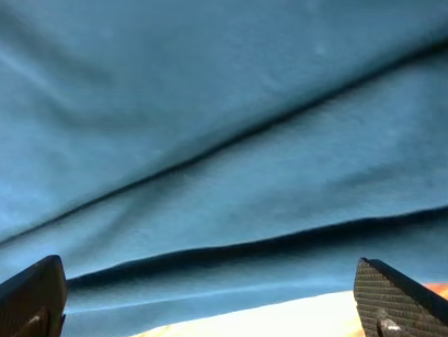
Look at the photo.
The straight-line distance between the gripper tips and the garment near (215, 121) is 10 centimetres.
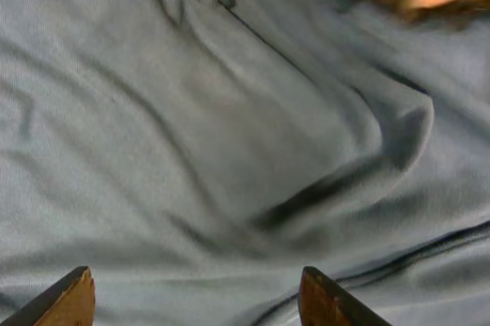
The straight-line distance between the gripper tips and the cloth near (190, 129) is 14 centimetres.
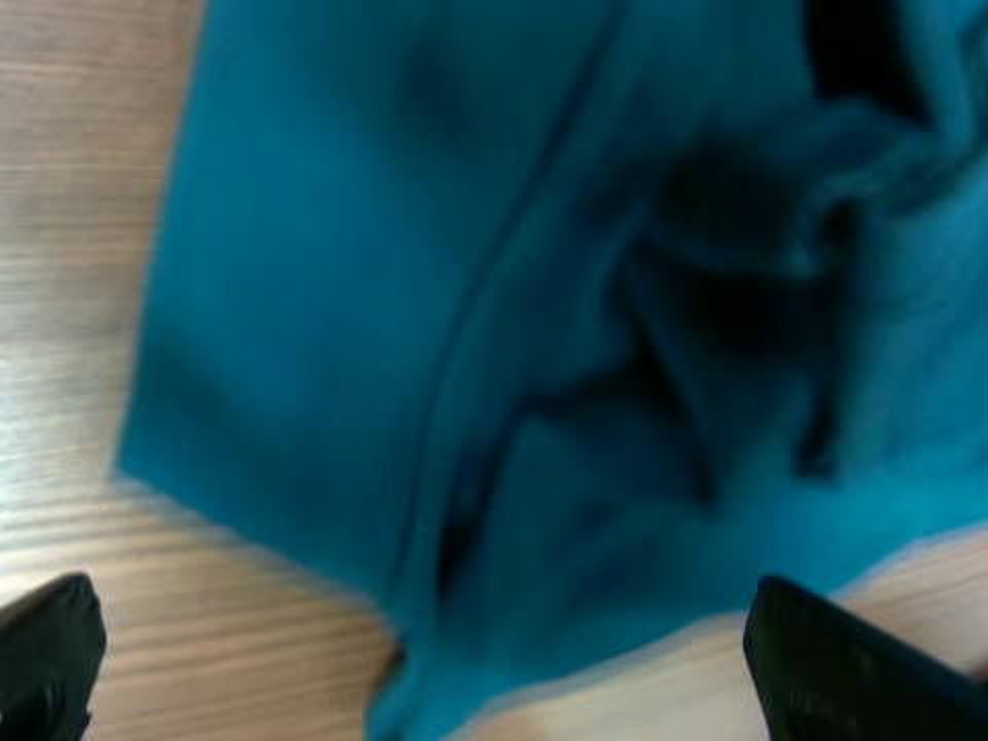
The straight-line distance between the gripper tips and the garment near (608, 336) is 10 centimetres.
